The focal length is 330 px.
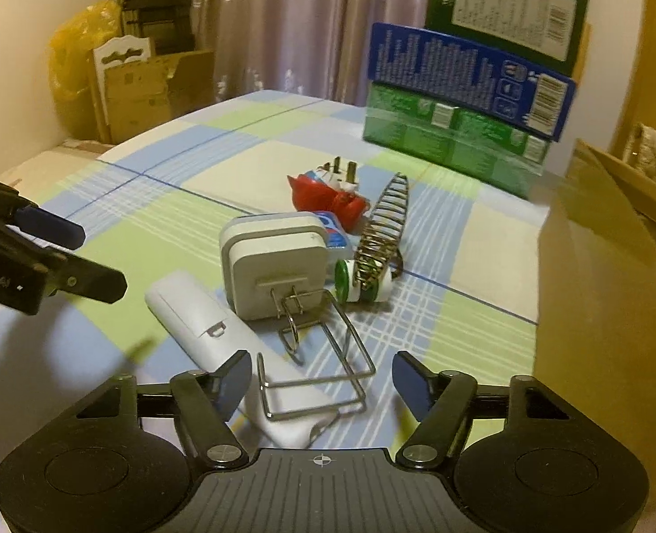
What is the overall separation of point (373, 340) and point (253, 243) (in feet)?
0.315

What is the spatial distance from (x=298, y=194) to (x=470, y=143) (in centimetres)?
26.7

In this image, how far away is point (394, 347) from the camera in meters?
0.206

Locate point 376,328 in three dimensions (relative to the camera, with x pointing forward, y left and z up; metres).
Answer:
(0.217, -0.032, -0.041)

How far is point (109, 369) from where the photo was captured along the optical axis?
16.5cm

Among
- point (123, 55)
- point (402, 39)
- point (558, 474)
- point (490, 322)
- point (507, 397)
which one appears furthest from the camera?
point (123, 55)

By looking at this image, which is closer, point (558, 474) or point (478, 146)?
point (558, 474)

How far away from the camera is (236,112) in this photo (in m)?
0.554

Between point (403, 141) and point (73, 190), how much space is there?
452mm

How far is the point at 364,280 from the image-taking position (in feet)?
0.703

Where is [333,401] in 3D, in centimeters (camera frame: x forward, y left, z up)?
(16.7, -0.3, -7.1)

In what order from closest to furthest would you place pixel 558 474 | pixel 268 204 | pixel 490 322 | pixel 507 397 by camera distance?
pixel 558 474, pixel 507 397, pixel 490 322, pixel 268 204

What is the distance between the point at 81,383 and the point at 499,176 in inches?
19.60

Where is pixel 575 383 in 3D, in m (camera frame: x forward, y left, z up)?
(0.125, -0.123, -0.056)

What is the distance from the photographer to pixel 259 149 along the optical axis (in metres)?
0.425

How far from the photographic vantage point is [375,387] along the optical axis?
0.598ft

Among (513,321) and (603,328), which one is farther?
(513,321)

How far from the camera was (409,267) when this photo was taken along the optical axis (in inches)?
10.54

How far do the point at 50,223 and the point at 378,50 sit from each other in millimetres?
429

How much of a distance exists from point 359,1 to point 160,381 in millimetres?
1479

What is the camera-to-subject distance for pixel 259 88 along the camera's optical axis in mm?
1549

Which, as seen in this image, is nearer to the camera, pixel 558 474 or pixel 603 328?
pixel 558 474

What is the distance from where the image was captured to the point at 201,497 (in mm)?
42
